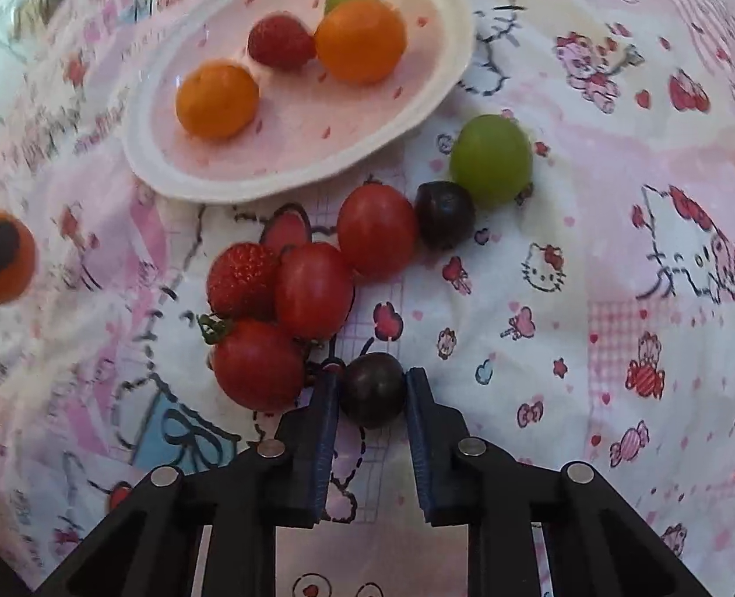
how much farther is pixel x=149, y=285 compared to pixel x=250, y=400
about 2.0 inches
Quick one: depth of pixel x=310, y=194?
about 5.7 inches
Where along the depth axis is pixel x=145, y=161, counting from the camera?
about 5.8 inches
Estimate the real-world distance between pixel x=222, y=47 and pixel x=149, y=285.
about 6.3 inches
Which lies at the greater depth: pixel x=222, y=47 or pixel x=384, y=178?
pixel x=222, y=47
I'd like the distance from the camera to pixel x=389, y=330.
about 5.0 inches
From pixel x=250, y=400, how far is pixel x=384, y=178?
about 3.9 inches
